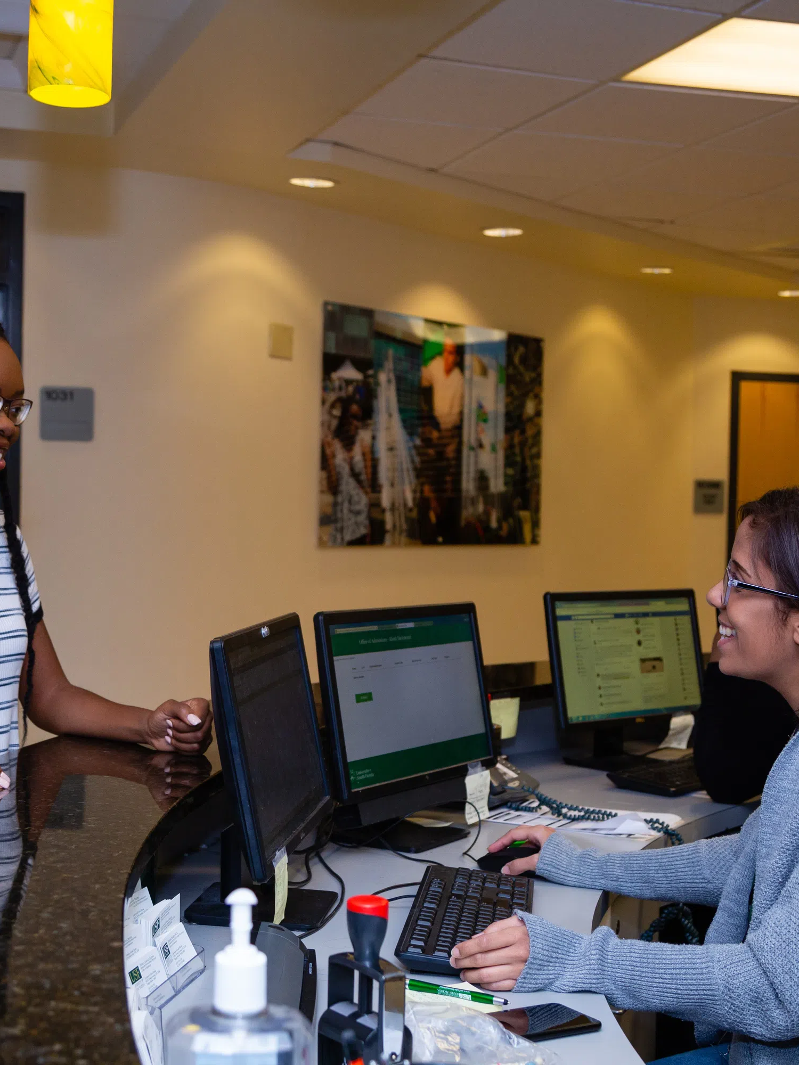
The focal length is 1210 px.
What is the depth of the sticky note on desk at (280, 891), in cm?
170.6
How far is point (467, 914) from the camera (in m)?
1.821
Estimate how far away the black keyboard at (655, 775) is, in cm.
292.4
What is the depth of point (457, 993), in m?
1.572
